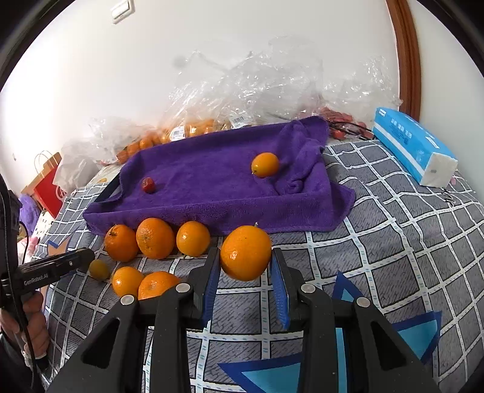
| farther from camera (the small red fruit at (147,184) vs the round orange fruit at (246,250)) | the small red fruit |
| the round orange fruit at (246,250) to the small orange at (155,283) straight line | 7.8 centimeters |
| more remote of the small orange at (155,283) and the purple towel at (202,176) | the purple towel |
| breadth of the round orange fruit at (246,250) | 3.0 centimeters |
